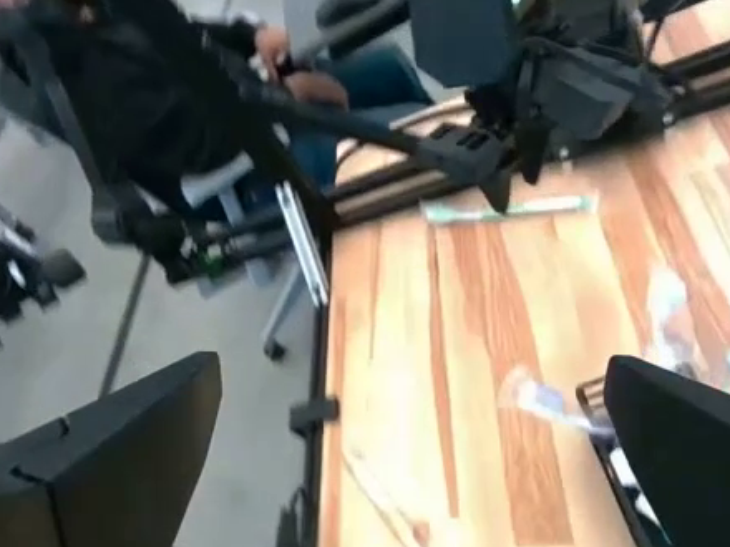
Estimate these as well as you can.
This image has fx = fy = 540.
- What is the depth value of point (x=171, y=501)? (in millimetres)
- Approx. 86 mm.
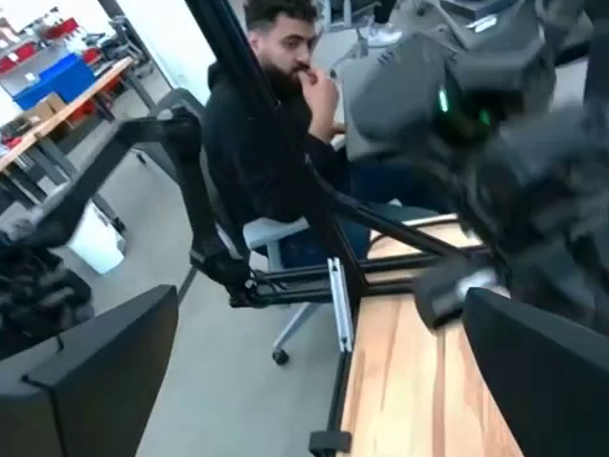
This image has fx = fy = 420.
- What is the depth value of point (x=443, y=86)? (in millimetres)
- Approx. 263 mm.
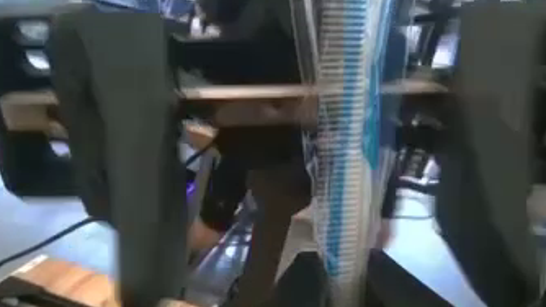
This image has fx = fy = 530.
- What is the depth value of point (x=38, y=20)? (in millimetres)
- Approx. 136 mm.
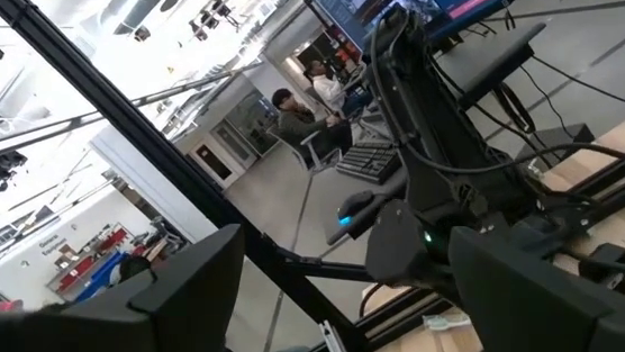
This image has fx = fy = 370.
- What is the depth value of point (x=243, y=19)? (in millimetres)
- Approx. 4827 mm.
